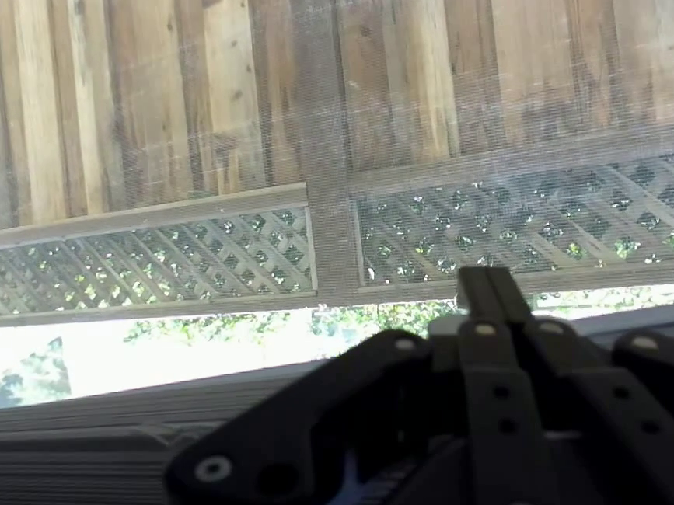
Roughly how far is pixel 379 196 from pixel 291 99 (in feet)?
1.380

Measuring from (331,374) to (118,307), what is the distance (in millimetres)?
2233

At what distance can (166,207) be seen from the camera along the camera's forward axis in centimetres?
204.2

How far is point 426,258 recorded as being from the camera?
64.23 inches

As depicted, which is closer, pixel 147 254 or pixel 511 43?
pixel 511 43

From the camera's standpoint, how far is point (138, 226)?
2.109 meters

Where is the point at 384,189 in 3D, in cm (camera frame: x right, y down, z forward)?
(14.0, -18.6, 166.5)

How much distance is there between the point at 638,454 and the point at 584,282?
1499 millimetres

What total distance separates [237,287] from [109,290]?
0.582 metres

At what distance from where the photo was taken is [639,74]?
1.341m

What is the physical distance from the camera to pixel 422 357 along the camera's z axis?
11.9 centimetres

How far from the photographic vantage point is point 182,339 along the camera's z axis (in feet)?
6.748

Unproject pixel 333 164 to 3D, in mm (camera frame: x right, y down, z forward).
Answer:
(-10, -269, 1733)

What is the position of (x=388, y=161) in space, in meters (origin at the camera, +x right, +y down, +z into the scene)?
(0.151, -0.267, 1.652)

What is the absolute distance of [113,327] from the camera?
219.5cm

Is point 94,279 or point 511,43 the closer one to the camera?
point 511,43

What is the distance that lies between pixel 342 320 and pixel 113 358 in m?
0.975

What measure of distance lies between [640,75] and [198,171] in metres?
1.369

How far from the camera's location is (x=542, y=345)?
12.0 cm

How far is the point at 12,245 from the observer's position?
95.19 inches

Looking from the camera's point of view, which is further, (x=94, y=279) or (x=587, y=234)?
(x=94, y=279)
